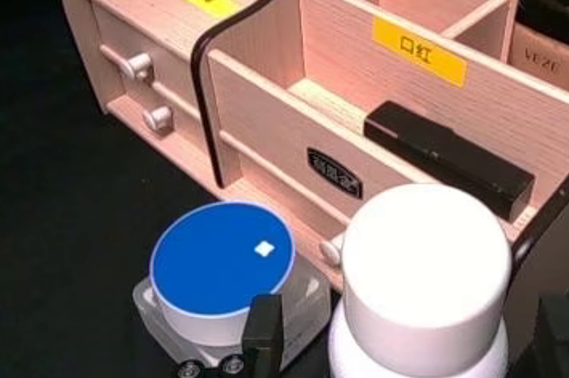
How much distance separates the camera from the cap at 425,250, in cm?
about 13.2 cm
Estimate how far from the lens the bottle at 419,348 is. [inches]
about 4.9 in
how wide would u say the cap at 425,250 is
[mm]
about 33 mm
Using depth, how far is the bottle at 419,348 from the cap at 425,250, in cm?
about 1.9 cm
